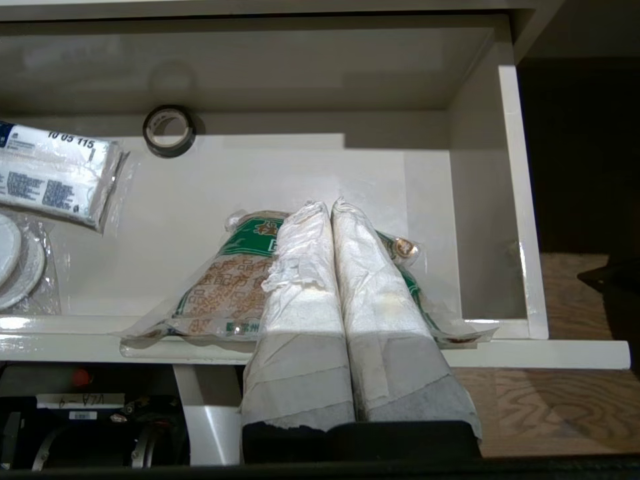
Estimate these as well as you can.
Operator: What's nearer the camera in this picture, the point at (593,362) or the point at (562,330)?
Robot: point at (593,362)
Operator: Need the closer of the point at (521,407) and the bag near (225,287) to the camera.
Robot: bag near (225,287)
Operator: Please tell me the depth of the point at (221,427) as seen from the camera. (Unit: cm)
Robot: 58
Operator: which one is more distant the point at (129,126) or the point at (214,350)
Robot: point at (129,126)
